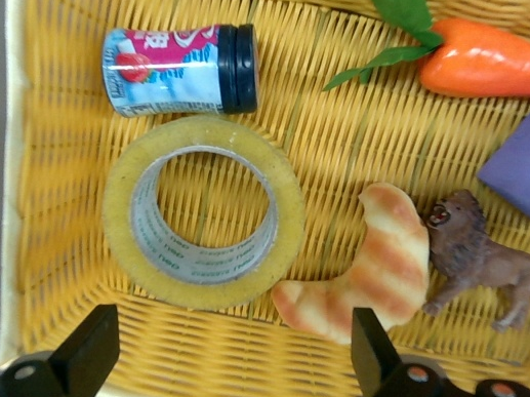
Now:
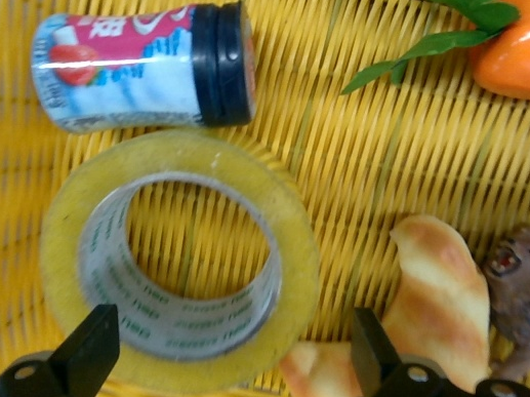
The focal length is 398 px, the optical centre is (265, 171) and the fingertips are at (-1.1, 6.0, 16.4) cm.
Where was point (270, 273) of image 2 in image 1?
[269, 222]
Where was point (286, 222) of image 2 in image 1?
[281, 182]
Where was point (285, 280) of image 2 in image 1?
[280, 224]
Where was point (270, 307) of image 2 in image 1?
[268, 245]
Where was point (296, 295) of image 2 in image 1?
[288, 236]
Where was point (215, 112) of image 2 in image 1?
[233, 103]
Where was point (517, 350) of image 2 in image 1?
[448, 281]
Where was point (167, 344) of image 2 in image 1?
[192, 273]
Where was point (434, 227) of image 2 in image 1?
[389, 190]
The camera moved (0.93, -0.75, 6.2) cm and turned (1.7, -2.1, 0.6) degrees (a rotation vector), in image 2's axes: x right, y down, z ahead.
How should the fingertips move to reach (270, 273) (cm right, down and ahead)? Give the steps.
In image 1: (269, 222)
Lens distortion: small
With the camera's turn undone = (269, 222) rotated by (-1.7, 2.1, -0.6) degrees = (284, 234)
Parallax in y = 234 − 273 = -39 px
Pixels from centre = 234 − 171 = 63 px
Depth = (focal length × move down − pixels from centre × move ahead) / parallax = (398 × (-0.75) − 63 × 6.2) / (-39) = (-298.5 − 390.6) / (-39) = -689.1 / (-39) = 17.7 cm
Right of the camera = (x − centre x) × depth / focal length = (270 − 265) × 17.7 / 398 = 0.2 cm
Down from the camera = (y − centre y) × depth / focal length = (273 − 171) × 17.7 / 398 = 4.5 cm
From the fingertips = (right, down, depth) − fingertips = (0.2, 4.5, 17.7) − (-1.1, 6.0, 16.4) = (1.3, -1.5, 1.3) cm
If I closed now, would that point be between the fingertips? maybe
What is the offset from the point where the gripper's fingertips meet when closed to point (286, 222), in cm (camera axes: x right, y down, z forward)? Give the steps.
In image 1: (281, 182)
Lens distortion: small
With the camera's turn undone = (281, 182) rotated by (-1.7, 2.1, -0.6) degrees = (296, 194)
Parallax in y = 194 − 222 = -28 px
Pixels from centre = 194 − 171 = 23 px
Depth = (focal length × move down − pixels from centre × move ahead) / parallax = (398 × (-0.75) − 23 × 6.2) / (-28) = (-298.5 − 142.6) / (-28) = -441.1 / (-28) = 15.8 cm
Right of the camera = (x − centre x) × depth / focal length = (286 − 265) × 15.8 / 398 = 0.8 cm
Down from the camera = (y − centre y) × depth / focal length = (222 − 171) × 15.8 / 398 = 2.0 cm
From the fingertips = (right, down, depth) − fingertips = (0.8, 2.0, 15.8) − (-1.1, 6.0, 16.4) = (1.9, -4.0, -0.6) cm
If I closed now, would that point be between the fingertips? no
